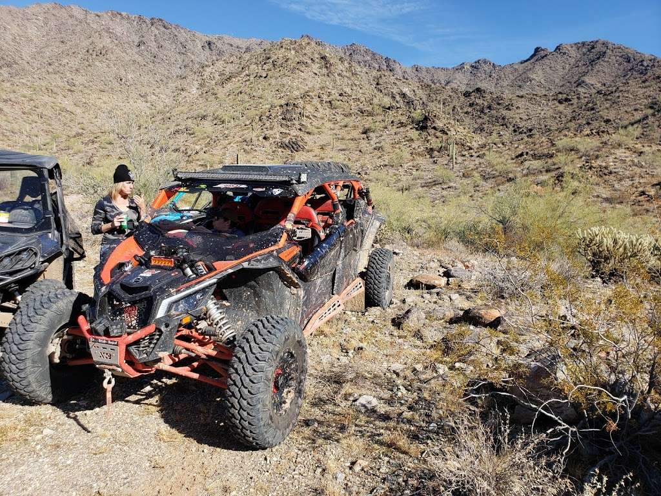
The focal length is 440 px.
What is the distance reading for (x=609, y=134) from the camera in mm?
26406

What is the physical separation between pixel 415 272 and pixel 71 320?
5925mm

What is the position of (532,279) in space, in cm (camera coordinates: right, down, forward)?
(241, 37, 521)

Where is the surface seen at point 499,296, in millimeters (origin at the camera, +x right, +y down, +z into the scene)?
(2551, 727, 6613)

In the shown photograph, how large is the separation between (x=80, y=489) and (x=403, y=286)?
18.0 ft

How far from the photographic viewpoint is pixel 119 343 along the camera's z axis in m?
2.85

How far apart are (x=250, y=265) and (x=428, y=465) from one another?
1933mm

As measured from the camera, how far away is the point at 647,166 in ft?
64.4

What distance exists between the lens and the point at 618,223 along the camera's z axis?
439 inches

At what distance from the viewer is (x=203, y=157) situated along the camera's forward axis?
32.2 meters

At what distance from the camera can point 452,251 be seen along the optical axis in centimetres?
986

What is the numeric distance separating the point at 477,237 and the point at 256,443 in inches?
292

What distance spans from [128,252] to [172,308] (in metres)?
1.11

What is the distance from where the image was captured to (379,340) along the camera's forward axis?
5301 mm

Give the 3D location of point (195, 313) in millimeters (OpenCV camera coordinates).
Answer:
(-980, 477, 3188)

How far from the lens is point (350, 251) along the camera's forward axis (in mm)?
5422

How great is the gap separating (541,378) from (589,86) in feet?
257

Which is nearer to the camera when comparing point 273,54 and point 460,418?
point 460,418

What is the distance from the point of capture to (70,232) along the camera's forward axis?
4.96 meters

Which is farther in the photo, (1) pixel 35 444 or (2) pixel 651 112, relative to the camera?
(2) pixel 651 112

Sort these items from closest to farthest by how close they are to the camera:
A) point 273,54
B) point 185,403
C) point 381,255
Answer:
point 185,403 → point 381,255 → point 273,54

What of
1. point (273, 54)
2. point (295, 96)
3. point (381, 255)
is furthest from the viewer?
point (273, 54)

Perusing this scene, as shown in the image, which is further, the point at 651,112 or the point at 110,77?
the point at 110,77
